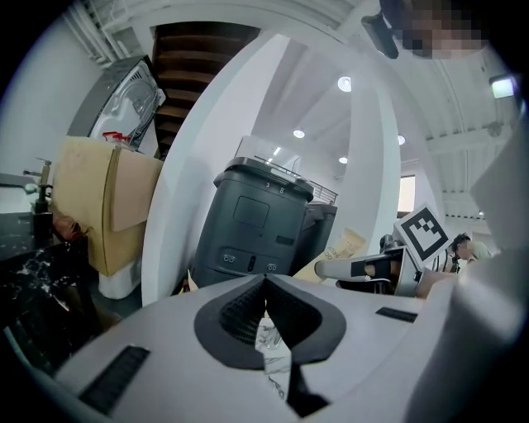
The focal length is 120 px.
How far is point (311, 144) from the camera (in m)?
5.57
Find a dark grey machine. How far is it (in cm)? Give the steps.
Location: (252, 226)
Endpoints: (207, 217), (296, 245)
Apparent span = √((296 − 207)² + (245 − 217)²) = 93 px
True span ≈ 50.3 cm
Distance from the camera = focal length × true span ÷ apparent span = 120 × 50.3 ÷ 93 = 64.9 cm
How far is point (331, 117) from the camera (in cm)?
397.9
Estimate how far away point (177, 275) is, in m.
0.69
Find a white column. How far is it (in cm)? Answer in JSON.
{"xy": [208, 139], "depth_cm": 56.9}
